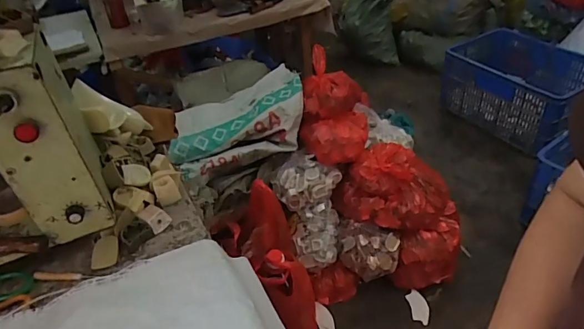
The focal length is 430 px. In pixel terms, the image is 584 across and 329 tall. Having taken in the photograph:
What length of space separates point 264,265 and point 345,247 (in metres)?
0.34

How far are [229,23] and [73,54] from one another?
0.53 meters

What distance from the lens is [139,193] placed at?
751 mm

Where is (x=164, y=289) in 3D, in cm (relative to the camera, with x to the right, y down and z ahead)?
(-18.9, 18.5, 64.3)

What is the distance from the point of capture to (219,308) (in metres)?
0.60

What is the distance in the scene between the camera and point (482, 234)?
1635 mm

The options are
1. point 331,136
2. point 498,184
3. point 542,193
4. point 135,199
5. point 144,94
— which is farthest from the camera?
point 144,94

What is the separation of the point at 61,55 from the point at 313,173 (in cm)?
84.4

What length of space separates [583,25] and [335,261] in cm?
195.6

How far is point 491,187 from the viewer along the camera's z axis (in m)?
1.85

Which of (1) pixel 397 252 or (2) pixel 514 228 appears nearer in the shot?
(1) pixel 397 252

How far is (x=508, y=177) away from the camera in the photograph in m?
1.89

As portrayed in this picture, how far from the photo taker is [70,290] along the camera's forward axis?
63.3 cm

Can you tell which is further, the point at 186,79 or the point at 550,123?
the point at 550,123

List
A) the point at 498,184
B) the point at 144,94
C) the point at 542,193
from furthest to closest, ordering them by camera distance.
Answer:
the point at 144,94
the point at 498,184
the point at 542,193

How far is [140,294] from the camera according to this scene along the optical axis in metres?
0.63

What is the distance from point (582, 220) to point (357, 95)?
1155 millimetres

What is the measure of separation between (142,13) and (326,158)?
2.475 ft

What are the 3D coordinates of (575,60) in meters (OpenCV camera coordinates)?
(1.410, -0.515, 2.160)

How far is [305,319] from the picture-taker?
121.2 cm

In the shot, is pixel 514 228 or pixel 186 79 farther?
pixel 514 228

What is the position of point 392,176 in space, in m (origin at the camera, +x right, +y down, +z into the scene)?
(0.302, 0.036, 1.306)

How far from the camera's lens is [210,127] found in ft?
4.42
